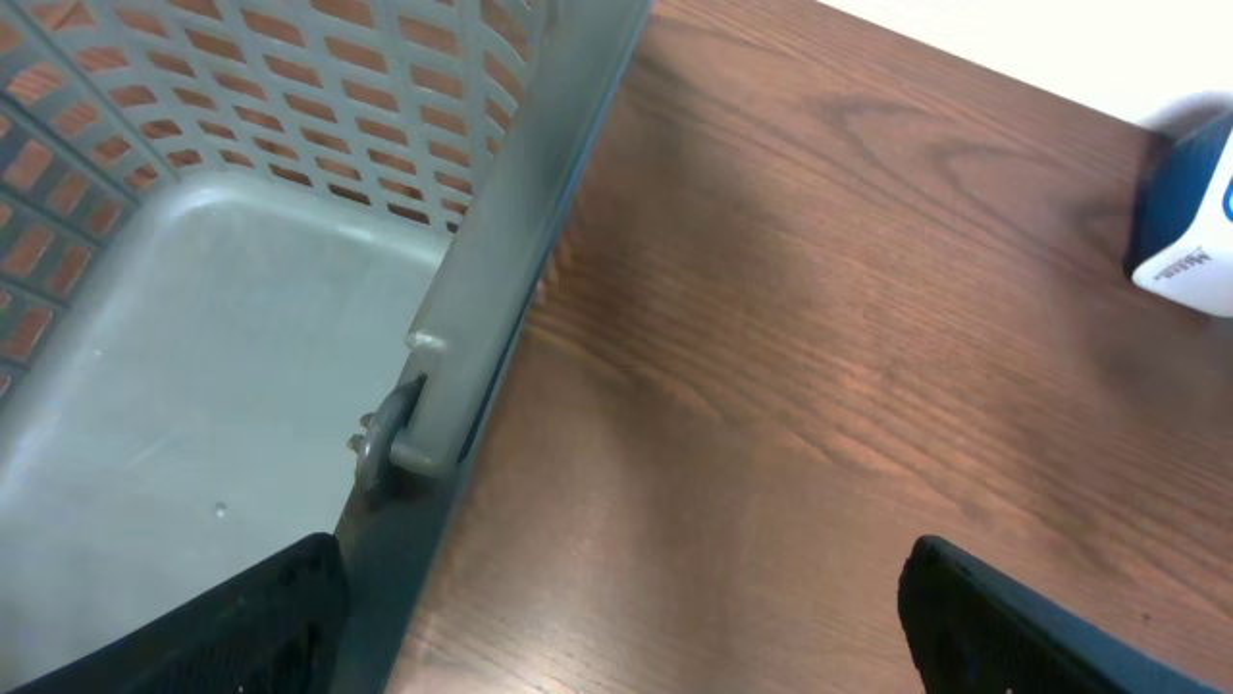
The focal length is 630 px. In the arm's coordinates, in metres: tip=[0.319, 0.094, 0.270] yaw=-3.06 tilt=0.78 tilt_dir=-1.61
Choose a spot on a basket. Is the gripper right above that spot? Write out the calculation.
Basket: pixel (293, 162)
Going straight down, the gripper lands at: (561, 556)
Gap right in the picture ~ -0.158 m
Gap up in the picture ~ 0.205 m
Picture right, in the arm's axes = (cos(yaw), sin(yaw)) = (cos(-3.06), sin(-3.06)) = (-0.997, -0.082)
Picture up, in the arm's axes = (-sin(yaw), cos(yaw)) = (0.082, -0.997)
Move = gap right * picture right + gap up * picture up = -0.158 * (-0.997, -0.082) + 0.205 * (0.082, -0.997) = (0.174, -0.191) m
Target = tip + move = (0.319, 0.094) + (0.174, -0.191) = (0.493, -0.097) m
Length of the move = sqrt(0.174**2 + (-0.191)**2) = 0.258 m
Lined up (within 0.02 m)? 0.258 >= 0.02, so no
